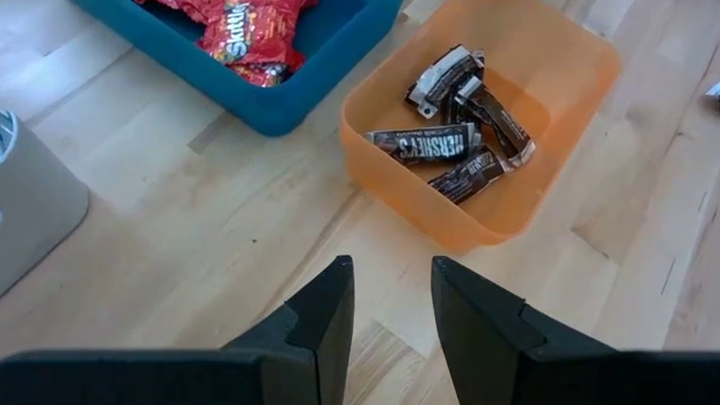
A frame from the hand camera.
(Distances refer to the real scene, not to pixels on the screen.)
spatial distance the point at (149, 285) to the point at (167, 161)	0.086 m
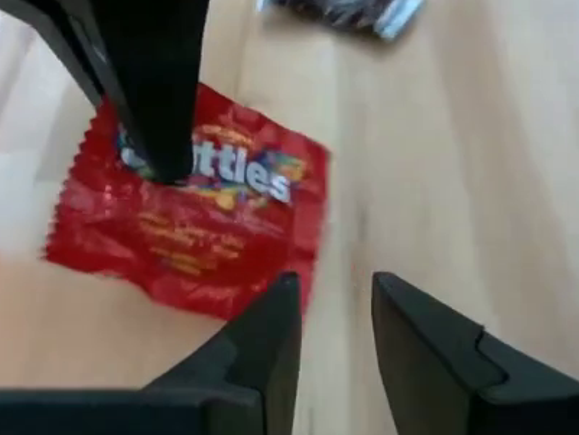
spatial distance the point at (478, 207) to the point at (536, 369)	0.105 m
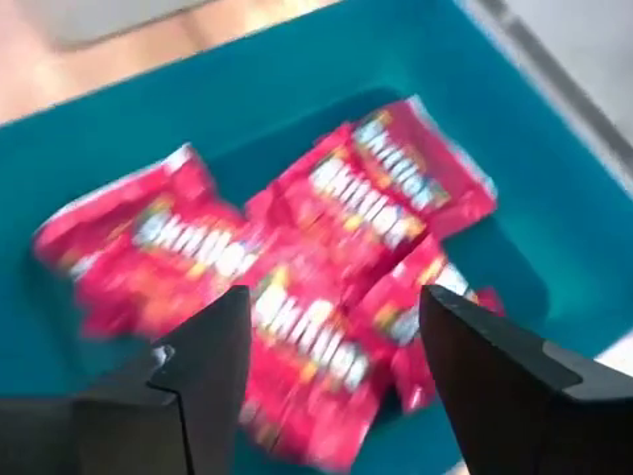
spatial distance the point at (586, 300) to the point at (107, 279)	0.221 m
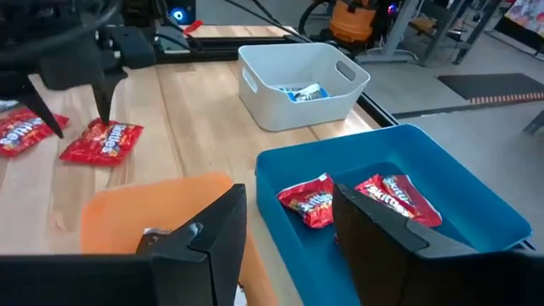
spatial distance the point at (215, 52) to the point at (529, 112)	3.221 m
